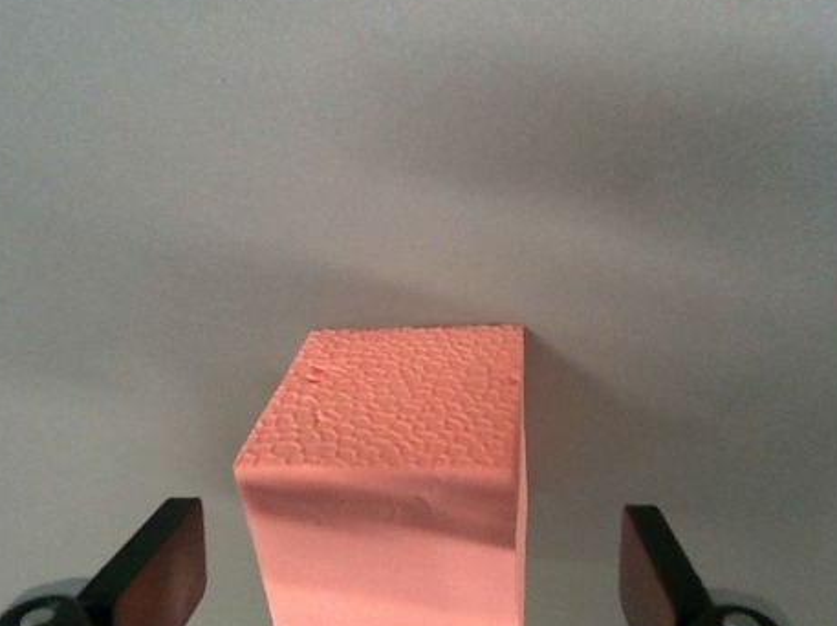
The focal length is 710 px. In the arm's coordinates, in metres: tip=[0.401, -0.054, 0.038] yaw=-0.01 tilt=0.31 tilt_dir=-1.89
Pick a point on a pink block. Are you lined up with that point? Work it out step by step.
Pink block: at (381, 465)
Where the gripper would land: (413, 541)
Error right in the picture ~ -0.004 m
Error up in the picture ~ 0.027 m
Picture right, in the arm's axes = (cos(yaw), sin(yaw)) = (cos(-0.01), sin(-0.01)) = (1.000, -0.010)
Picture up, in the arm's axes = (-sin(yaw), cos(yaw)) = (0.010, 1.000)
Move = error right * picture right + error up * picture up = -0.004 * (1.000, -0.010) + 0.027 * (0.010, 1.000) = (-0.004, 0.027) m
Goal = tip + move = (0.401, -0.054) + (-0.004, 0.027) = (0.397, -0.027) m
Length of the move = sqrt((-0.004)**2 + 0.027**2) = 0.027 m
Lined up (within 0.02 m)? 0.027 >= 0.02, so no
